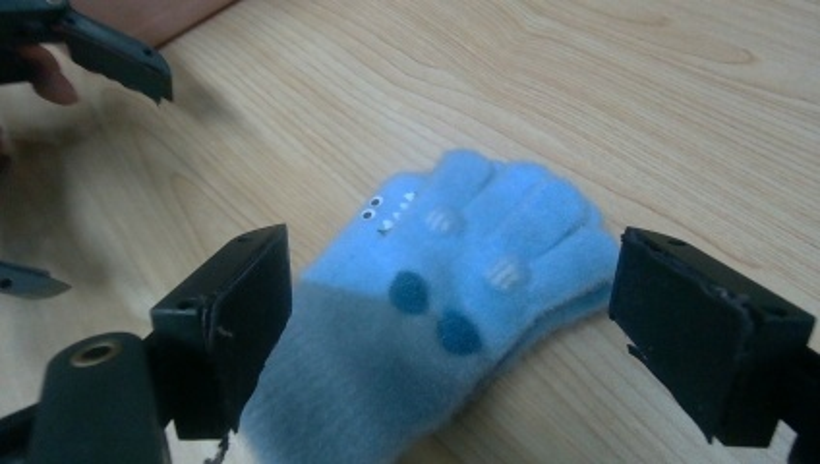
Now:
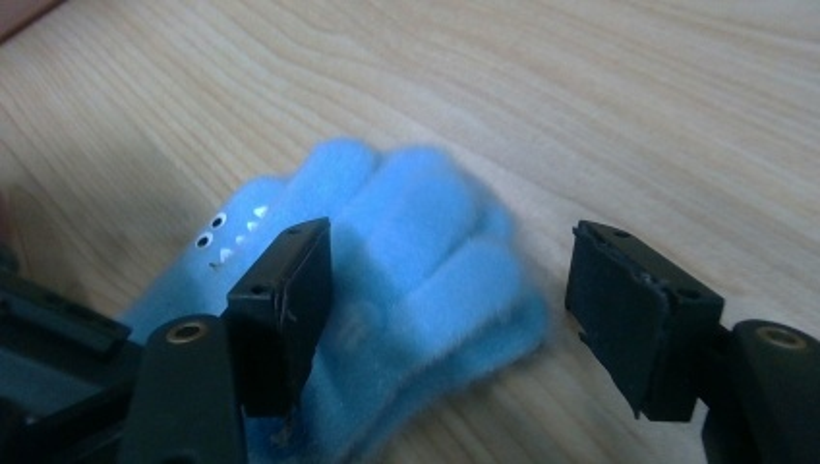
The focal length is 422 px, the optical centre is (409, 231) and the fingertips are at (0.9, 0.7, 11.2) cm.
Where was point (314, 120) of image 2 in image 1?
[428, 133]
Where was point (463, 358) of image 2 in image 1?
[571, 309]
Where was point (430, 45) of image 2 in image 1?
[516, 83]
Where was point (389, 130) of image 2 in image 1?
[489, 144]
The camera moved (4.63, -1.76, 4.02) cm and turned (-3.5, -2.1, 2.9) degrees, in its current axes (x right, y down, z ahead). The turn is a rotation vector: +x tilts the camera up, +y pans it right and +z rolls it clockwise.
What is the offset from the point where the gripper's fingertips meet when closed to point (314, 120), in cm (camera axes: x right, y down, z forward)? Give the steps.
Same point in image 1: (428, 133)
Lens distortion: small
Without the rotation = (428, 133) rotated by (3.5, 2.1, -2.9) degrees = (438, 104)
Shift in x = 438 - 314 = 124 px
Pixels from centre = 438 - 409 = 29 px
Depth = (focal length × move right - pixels from centre × move ahead) / shift = (422 × 4.63 - 29 × 4.02) / 124 = (1953.86 - 116.58) / 124 = 1837.28 / 124 = 14.8 cm
Right of the camera = (x - centre x) × depth / focal length = (314 - 409) × 14.8 / 422 = -3.3 cm
Down from the camera = (y - centre y) × depth / focal length = (120 - 231) × 14.8 / 422 = -3.9 cm
Offset = (right, down, depth) - fingertips = (-3.3, -3.9, 14.8) - (0.9, 0.7, 11.2) = (-4.2, -4.6, 3.6) cm
Would the fingertips close on that exact spot? no
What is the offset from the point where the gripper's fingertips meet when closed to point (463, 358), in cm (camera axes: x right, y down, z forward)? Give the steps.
Same point in image 1: (571, 309)
Lens distortion: small
Without the rotation = (571, 309) rotated by (3.5, 2.1, -2.9) degrees = (591, 275)
Shift in x = 591 - 463 = 128 px
Pixels from centre = 591 - 409 = 182 px
Depth = (focal length × move right - pixels from centre × move ahead) / shift = (422 × 4.63 - 182 × 4.02) / 128 = (1953.86 - 731.64) / 128 = 1222.22 / 128 = 9.5 cm
Right of the camera = (x - centre x) × depth / focal length = (463 - 409) × 9.5 / 422 = 1.2 cm
Down from the camera = (y - centre y) × depth / focal length = (358 - 231) × 9.5 / 422 = 2.9 cm
Offset = (right, down, depth) - fingertips = (1.2, 2.9, 9.5) - (0.9, 0.7, 11.2) = (0.3, 2.2, -1.7) cm
Would the fingertips close on that exact spot? maybe
